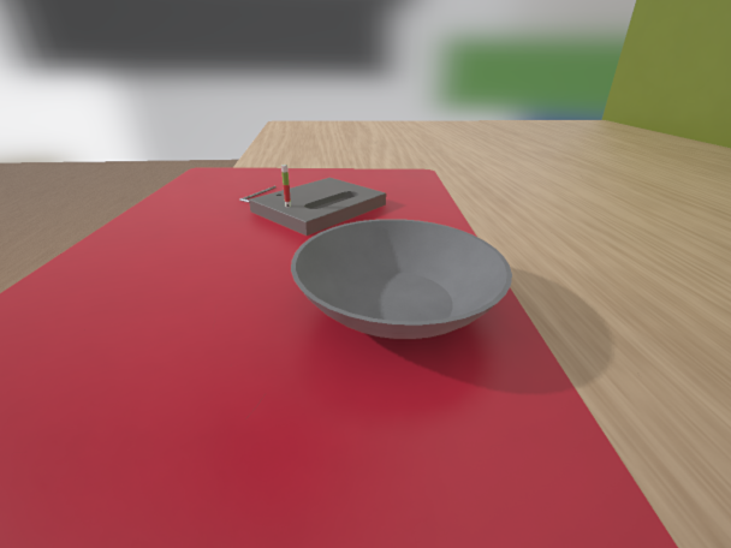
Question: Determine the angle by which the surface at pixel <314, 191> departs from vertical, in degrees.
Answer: 90

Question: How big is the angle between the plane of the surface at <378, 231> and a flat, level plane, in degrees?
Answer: 59

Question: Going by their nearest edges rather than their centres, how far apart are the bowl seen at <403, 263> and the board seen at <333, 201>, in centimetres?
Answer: 7.2

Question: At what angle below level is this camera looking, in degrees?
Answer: 30

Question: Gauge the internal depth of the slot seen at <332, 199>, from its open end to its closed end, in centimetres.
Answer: 0.7

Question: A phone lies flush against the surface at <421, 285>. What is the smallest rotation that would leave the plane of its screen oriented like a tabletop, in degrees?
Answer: 0

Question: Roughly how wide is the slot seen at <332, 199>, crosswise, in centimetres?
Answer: 2.1

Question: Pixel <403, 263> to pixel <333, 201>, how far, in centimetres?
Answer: 16.4

